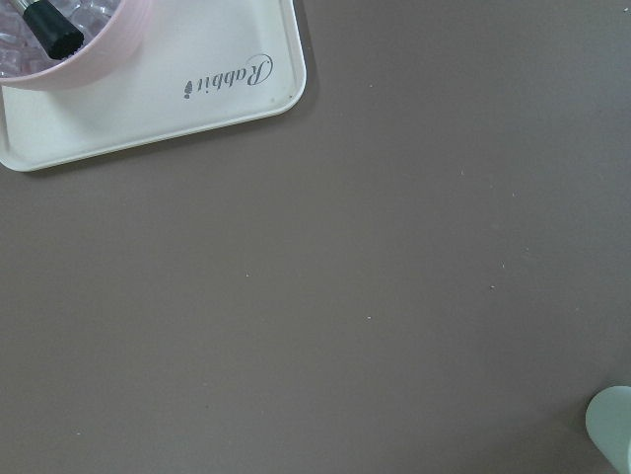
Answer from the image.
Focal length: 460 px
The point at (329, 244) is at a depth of 0.407 meters.
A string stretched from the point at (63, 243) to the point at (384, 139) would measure 0.313 meters.
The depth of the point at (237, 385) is 0.406 meters.
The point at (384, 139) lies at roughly 0.408 meters from the camera.
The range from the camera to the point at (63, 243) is 0.432 meters.
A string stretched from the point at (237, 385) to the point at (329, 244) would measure 0.149 meters.
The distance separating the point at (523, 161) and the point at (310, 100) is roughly 0.194 meters.
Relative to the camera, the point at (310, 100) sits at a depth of 0.417 meters.
